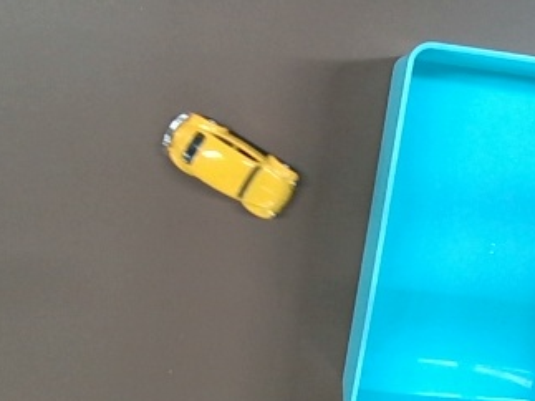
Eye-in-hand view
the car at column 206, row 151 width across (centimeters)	4.4
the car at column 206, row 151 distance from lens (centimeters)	49.6
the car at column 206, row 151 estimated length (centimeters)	11.4
